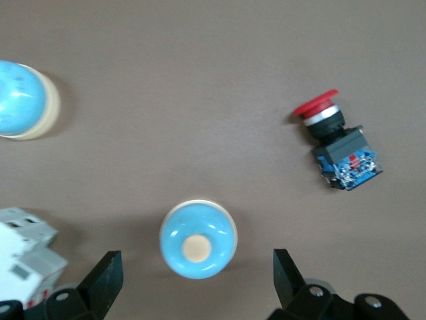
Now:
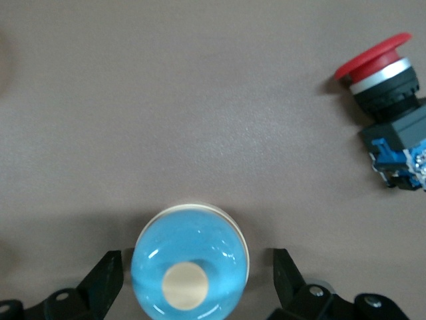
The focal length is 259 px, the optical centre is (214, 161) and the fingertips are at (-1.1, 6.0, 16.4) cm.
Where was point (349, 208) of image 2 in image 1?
[304, 201]
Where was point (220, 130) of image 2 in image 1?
[217, 149]
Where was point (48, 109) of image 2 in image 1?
[99, 135]
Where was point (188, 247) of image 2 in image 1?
[197, 226]
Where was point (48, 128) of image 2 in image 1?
[100, 149]
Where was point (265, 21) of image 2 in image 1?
[247, 73]
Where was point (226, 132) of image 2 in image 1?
[221, 150]
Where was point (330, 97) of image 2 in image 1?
[291, 126]
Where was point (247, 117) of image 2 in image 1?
[235, 140]
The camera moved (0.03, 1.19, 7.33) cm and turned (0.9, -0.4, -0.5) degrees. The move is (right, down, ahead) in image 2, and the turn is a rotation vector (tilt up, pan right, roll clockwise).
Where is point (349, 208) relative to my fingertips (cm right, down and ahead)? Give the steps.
Same point in image 1: (304, 201)
Lens distortion: small
Without the rotation = (304, 201) rotated by (-0.9, 0.4, 0.5) degrees = (306, 206)
Disparity in x = 306 - 349 = -43 px
Pixels from centre = 306 - 214 = 92 px
Depth = (focal length * move right - pixels from centre * move ahead) / disparity = (259 * 0.03 - 92 * 7.33) / (-43) = (7.77 - 674.36) / (-43) = -666.59 / (-43) = 15.5 cm
Right of the camera = (x - centre x) * depth / focal length = (349 - 214) * 15.5 / 259 = 8.1 cm
Down from the camera = (y - centre y) * depth / focal length = (208 - 161) * 15.5 / 259 = 2.8 cm
From the fingertips = (right, down, depth) - fingertips = (8.1, 2.8, 15.5) - (-1.1, 6.0, 16.4) = (9.2, -3.2, -0.9) cm
Would closing now pinch that exact spot? no
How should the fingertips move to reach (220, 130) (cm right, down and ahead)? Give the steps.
Same point in image 1: (217, 149)
Lens distortion: small
Without the rotation = (217, 149) rotated by (-0.9, 0.4, 0.5) degrees = (219, 153)
Disparity in y = 153 - 130 = 23 px
Pixels from centre = 153 - 161 = -8 px
Depth = (focal length * move down - pixels from centre * move ahead) / disparity = (259 * 1.19 - (-8) * 7.33) / 23 = (308.21 - (-58.64)) / 23 = 366.85 / 23 = 16.0 cm
Right of the camera = (x - centre x) * depth / focal length = (220 - 214) * 16.0 / 259 = 0.4 cm
Down from the camera = (y - centre y) * depth / focal length = (130 - 161) * 16.0 / 259 = -1.9 cm
From the fingertips = (right, down, depth) - fingertips = (0.4, -1.9, 16.0) - (-1.1, 6.0, 16.4) = (1.5, -7.9, -0.4) cm
Would closing now pinch that exact spot? no
